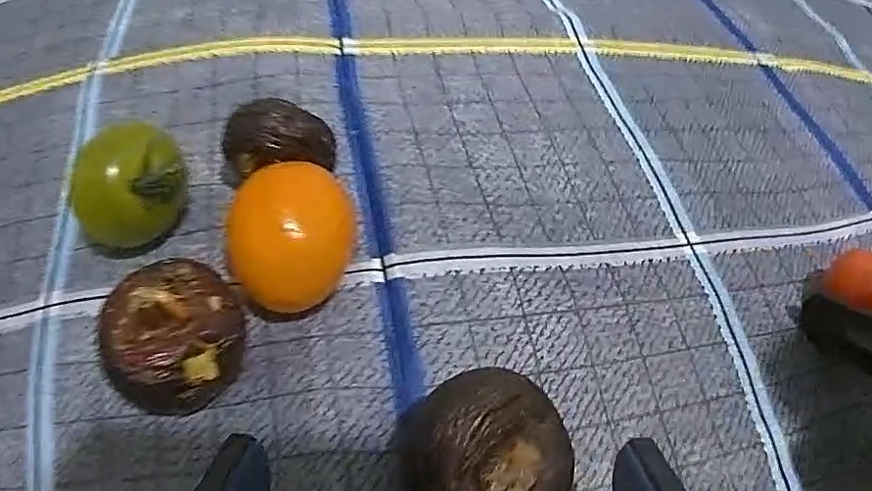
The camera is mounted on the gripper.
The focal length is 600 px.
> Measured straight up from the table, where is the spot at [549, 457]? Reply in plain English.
Its height is 2.2 cm.
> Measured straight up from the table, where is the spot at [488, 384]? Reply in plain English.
Its height is 2.6 cm.
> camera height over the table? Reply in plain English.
It's 14.3 cm up.
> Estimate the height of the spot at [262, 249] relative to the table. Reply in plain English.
Its height is 2.5 cm.
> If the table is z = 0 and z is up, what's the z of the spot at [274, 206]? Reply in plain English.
Its height is 2.9 cm.
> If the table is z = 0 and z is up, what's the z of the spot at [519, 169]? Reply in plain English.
It's 0.0 cm up.
